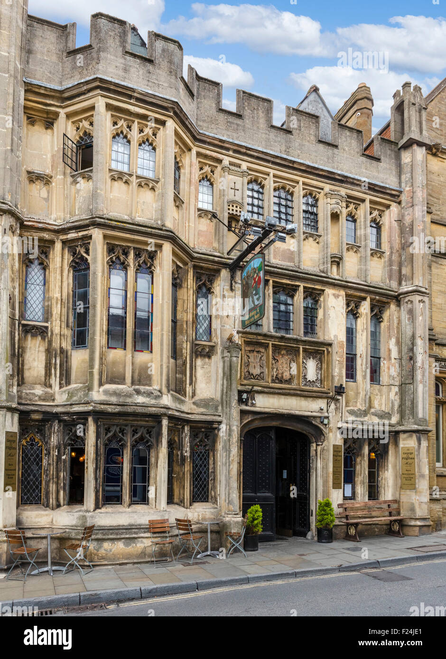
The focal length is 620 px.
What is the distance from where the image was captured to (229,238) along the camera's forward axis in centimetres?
1664

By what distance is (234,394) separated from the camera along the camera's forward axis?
50.8 ft

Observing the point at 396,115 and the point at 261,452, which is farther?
the point at 396,115

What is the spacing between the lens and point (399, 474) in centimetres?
1844

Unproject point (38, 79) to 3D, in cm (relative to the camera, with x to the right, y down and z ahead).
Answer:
(-430, -582, 1445)

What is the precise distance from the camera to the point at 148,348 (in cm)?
1434

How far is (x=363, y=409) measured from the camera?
18.1 meters

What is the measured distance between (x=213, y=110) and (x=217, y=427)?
844cm

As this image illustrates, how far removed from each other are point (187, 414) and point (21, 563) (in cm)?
489

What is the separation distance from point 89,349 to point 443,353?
12.1 metres

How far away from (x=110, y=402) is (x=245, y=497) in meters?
4.78

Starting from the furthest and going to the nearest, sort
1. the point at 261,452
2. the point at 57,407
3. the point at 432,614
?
the point at 261,452
the point at 57,407
the point at 432,614

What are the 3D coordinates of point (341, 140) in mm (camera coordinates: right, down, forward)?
(3629, -5788, 18922)

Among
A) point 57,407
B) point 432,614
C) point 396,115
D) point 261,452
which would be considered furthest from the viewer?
point 396,115

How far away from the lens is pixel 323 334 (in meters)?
17.7

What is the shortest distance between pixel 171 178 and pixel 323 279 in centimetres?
553

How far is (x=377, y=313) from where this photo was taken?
19.2m

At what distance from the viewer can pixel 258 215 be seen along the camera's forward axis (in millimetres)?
17438

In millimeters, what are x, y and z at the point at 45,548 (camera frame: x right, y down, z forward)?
(-3676, 4530, 12820)

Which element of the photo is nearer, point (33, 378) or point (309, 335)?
point (33, 378)

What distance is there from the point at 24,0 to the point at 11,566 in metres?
12.3

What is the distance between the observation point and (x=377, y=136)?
1962 centimetres

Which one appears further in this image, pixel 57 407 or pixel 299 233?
pixel 299 233
